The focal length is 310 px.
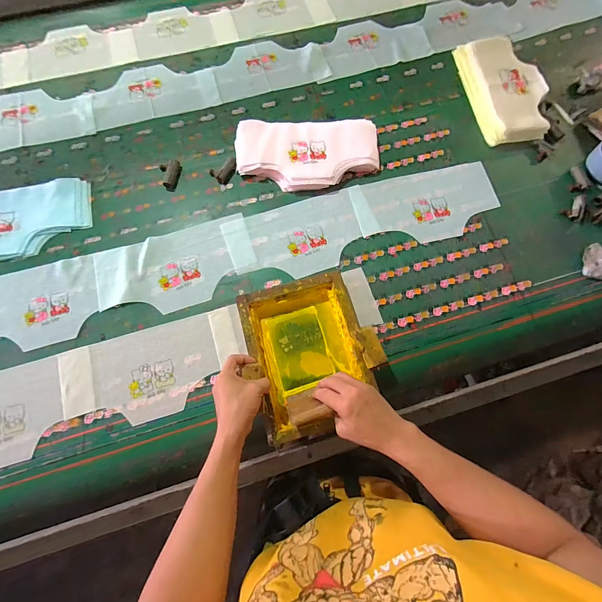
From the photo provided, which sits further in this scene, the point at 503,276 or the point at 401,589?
the point at 503,276

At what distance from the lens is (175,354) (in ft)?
1.888

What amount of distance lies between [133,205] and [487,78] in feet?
2.873

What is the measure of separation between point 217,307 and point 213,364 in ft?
0.367

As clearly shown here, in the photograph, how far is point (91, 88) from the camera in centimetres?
77.3

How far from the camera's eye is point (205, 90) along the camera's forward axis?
0.767 meters

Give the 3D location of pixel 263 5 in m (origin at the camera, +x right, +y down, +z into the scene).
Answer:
(-0.105, -0.822, 0.848)

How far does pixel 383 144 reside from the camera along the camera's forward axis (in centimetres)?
73.0

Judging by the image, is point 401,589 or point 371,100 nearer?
point 401,589

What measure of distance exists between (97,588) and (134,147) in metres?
1.790

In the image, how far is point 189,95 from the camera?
0.764 metres

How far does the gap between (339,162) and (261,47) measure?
1.364 ft

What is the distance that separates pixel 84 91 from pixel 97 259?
483mm

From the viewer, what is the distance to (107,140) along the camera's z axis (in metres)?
0.720

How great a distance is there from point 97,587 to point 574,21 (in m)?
2.636

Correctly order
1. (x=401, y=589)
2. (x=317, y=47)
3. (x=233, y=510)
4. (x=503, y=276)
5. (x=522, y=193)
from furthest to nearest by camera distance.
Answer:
(x=317, y=47)
(x=522, y=193)
(x=503, y=276)
(x=233, y=510)
(x=401, y=589)

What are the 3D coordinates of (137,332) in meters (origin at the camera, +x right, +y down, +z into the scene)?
(-0.314, 0.061, 0.585)

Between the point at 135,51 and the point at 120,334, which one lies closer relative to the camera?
the point at 120,334

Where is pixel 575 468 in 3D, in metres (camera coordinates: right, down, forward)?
(1.177, 0.719, 1.308)

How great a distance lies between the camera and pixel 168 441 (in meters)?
0.525

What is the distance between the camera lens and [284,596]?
260 mm

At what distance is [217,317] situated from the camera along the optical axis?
0.598m

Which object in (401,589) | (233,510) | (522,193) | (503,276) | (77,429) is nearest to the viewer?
(401,589)
